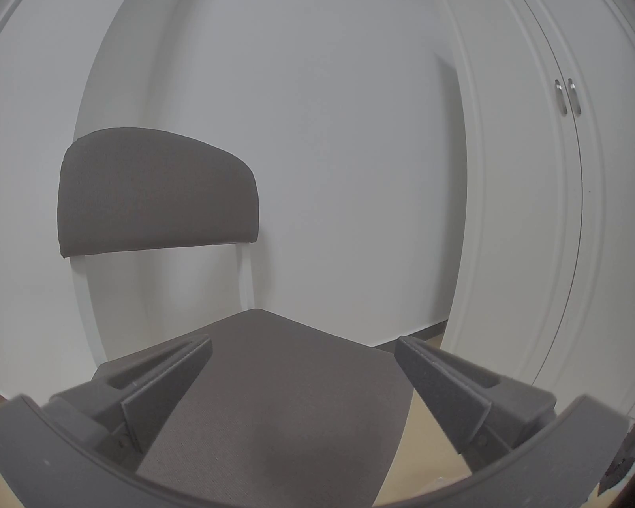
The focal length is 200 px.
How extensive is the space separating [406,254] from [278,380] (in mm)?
747

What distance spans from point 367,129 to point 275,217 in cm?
46.7

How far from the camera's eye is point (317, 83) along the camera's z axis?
552 millimetres

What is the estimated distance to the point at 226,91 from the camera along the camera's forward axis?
1.495 ft

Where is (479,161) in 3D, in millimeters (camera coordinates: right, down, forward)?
(573, -310, 563)

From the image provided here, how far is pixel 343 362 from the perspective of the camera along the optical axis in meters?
0.303

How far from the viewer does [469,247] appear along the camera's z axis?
0.648 metres

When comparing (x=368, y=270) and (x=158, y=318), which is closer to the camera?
(x=158, y=318)

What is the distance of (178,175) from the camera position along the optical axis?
285 millimetres

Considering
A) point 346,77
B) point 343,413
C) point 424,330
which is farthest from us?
point 424,330

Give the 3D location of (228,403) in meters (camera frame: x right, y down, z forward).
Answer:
(-0.104, 0.183, 0.202)

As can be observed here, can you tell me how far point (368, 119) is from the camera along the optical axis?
25.62 inches

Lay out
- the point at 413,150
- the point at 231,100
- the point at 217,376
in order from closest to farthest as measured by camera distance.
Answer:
1. the point at 217,376
2. the point at 231,100
3. the point at 413,150

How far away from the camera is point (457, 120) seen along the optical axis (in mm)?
856

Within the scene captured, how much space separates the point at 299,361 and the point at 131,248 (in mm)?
311

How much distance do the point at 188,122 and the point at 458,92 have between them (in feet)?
4.502

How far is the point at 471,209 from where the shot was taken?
0.624 meters

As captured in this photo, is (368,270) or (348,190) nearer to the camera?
(348,190)

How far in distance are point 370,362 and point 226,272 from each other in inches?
17.91

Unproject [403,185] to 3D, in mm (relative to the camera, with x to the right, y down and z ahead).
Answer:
(353, -272, 768)

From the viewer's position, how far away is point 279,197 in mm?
590

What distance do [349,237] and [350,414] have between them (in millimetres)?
566

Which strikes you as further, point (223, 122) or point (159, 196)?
point (223, 122)
